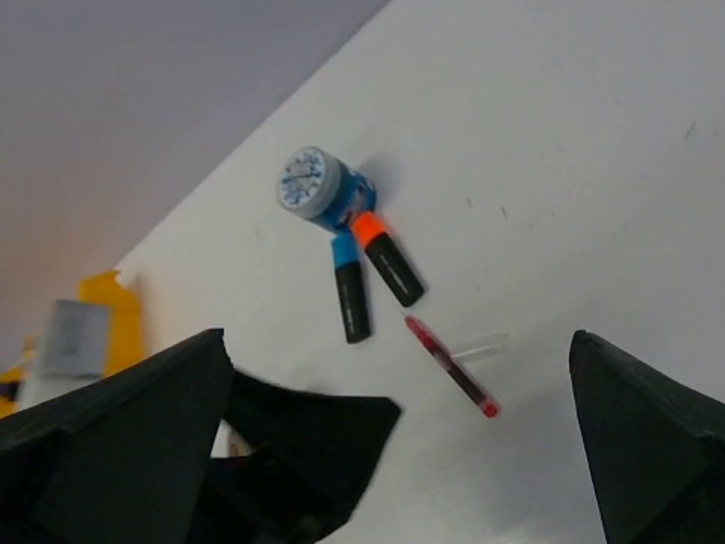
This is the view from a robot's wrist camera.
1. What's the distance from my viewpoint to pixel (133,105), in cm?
68.3 cm
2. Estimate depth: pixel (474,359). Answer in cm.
45.0 cm
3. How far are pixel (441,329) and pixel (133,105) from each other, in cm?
44.3 cm
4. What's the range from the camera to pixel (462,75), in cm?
55.1 cm
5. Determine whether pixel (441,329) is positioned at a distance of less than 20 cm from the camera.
no
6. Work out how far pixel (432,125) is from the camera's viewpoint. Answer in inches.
21.9 in
